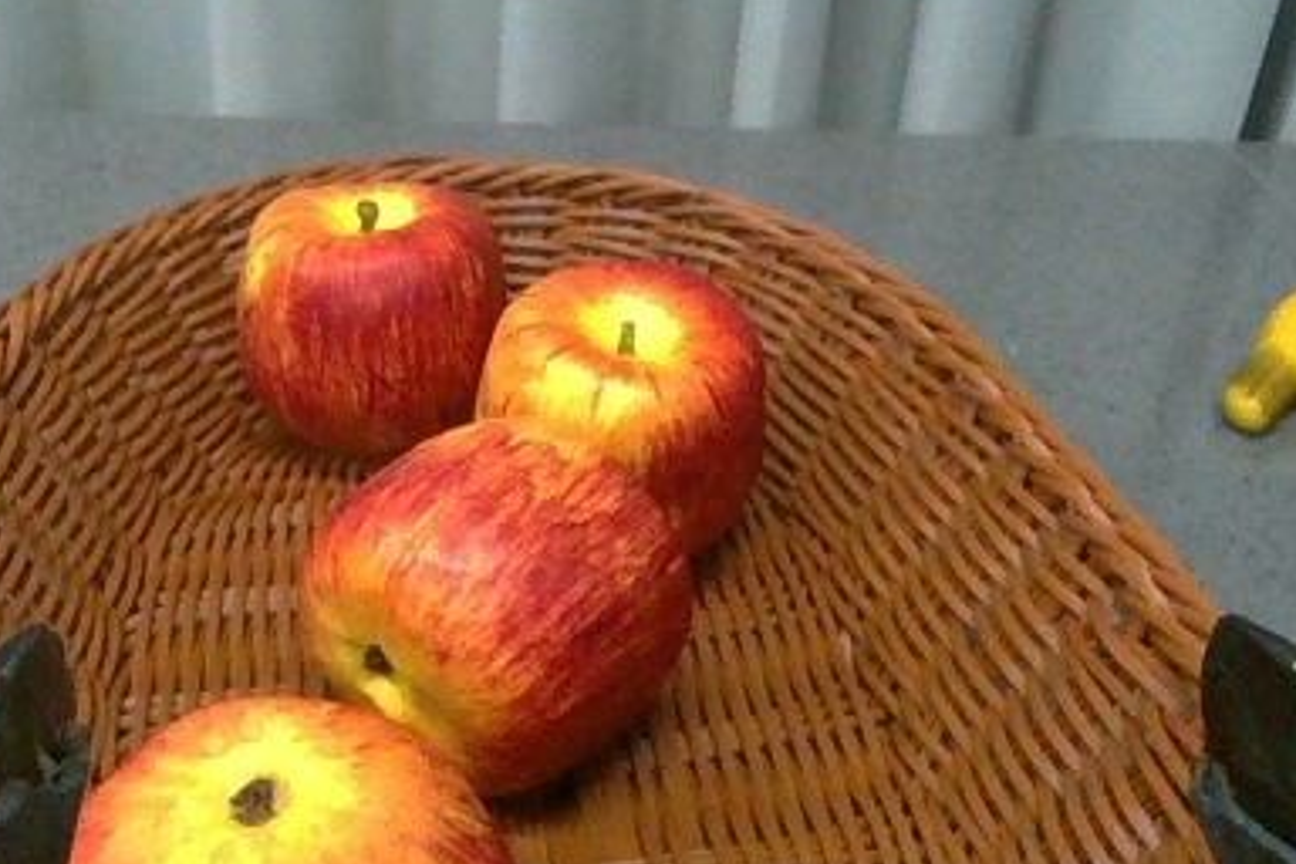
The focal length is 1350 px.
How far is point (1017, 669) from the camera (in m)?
0.259
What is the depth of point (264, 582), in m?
0.322
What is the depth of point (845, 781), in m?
0.270
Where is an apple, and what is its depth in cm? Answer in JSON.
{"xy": [497, 592], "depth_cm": 23.3}
